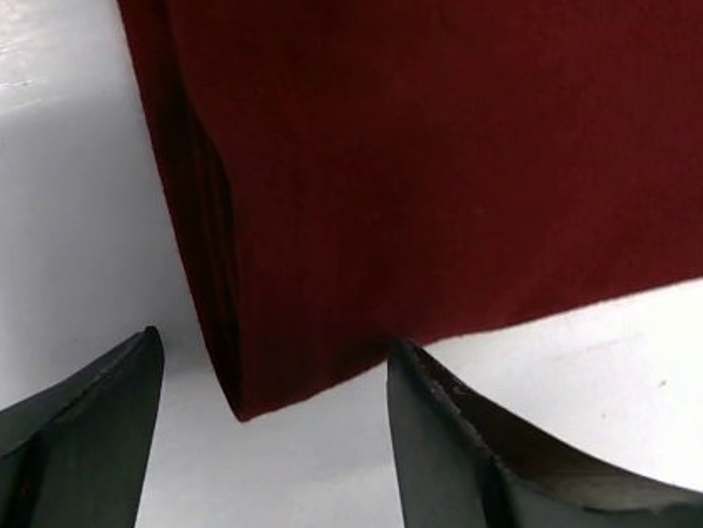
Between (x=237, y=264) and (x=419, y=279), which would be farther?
(x=419, y=279)

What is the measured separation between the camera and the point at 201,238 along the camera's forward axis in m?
0.14

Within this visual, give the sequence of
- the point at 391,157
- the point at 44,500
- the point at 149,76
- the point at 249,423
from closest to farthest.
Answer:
1. the point at 44,500
2. the point at 149,76
3. the point at 391,157
4. the point at 249,423

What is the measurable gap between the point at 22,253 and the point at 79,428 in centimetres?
5.5

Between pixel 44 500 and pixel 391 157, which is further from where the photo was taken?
pixel 391 157

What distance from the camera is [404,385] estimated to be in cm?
12.5

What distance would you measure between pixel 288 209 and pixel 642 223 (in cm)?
9.7

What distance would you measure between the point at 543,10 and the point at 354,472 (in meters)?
0.13

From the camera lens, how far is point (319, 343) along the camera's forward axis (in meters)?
0.15

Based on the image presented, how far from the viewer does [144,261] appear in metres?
0.14

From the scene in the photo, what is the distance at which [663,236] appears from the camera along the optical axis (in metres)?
0.18

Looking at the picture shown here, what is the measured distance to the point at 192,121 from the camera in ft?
0.42

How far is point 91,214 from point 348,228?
55 mm

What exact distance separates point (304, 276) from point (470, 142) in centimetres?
4.8

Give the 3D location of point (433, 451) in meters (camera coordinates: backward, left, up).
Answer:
(-0.099, -0.012, -0.028)

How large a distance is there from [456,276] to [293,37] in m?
0.07

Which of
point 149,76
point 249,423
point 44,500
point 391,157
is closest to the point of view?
point 44,500

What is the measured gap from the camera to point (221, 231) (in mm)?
137

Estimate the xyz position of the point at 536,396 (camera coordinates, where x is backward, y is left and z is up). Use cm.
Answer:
(-19.8, -5.5, -3.9)

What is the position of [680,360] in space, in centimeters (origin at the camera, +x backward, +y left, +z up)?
(-21.2, -10.3, -3.0)

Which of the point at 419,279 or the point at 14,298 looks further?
the point at 419,279

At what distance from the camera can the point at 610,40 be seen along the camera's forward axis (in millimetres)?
152

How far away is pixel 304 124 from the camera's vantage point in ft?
0.43
